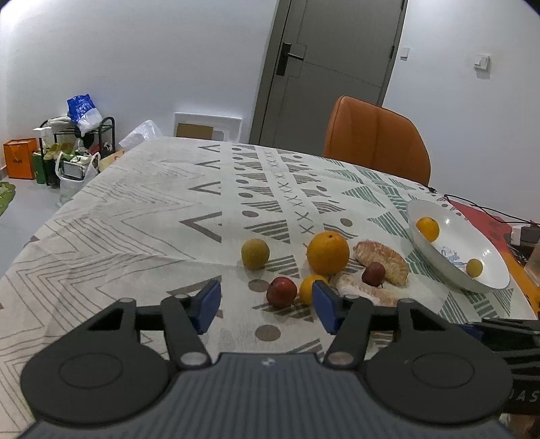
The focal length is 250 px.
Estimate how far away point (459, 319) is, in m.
0.204
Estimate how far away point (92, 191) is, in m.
0.260
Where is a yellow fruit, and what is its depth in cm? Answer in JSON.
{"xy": [474, 267], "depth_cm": 26.2}
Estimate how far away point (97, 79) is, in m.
1.232
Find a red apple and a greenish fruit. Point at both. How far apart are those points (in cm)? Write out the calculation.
Red apple: at (282, 292), depth ≈ 18.2 cm
Greenish fruit: at (255, 254), depth ≈ 21.4 cm
Offset across the image ≈ 3.3 cm
Depth offset = 21.4 - 18.2 = 3.2 cm
Total distance = √(offset across the image² + depth offset²) = √(3.3² + 3.2²) = 4.6 cm
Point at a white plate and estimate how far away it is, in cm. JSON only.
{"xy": [435, 253], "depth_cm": 24.2}
